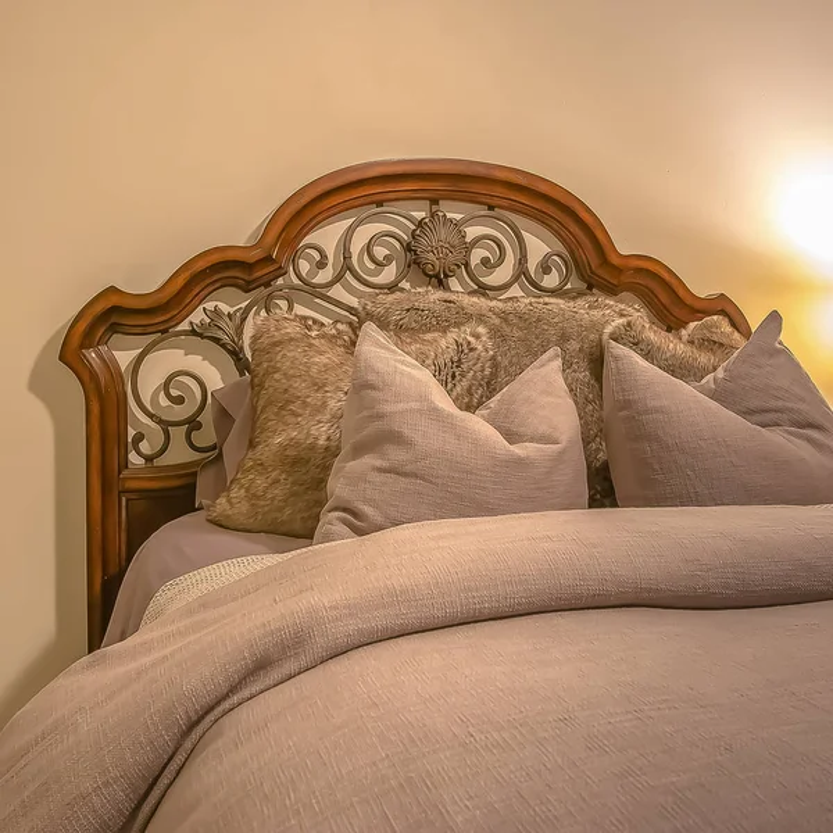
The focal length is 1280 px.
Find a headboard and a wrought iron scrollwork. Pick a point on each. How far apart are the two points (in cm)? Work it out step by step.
Headboard: pixel (321, 276), depth ≈ 306.8 cm
Wrought iron scrollwork: pixel (431, 253), depth ≈ 305.7 cm
Offset in the image plane ≈ 26.8 cm
Depth offset = 306.8 − 305.7 = 1.1 cm
Straight-line distance = √(offset in the image plane² + depth offset²) = √(26.8² + 1.1²) = 26.8 cm
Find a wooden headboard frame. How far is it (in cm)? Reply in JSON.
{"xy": [271, 260], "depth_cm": 296.9}
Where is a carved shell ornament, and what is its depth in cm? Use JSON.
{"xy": [439, 246], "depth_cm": 306.0}
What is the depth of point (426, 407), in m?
2.369
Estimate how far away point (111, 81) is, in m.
2.942
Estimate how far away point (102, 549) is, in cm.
285.5
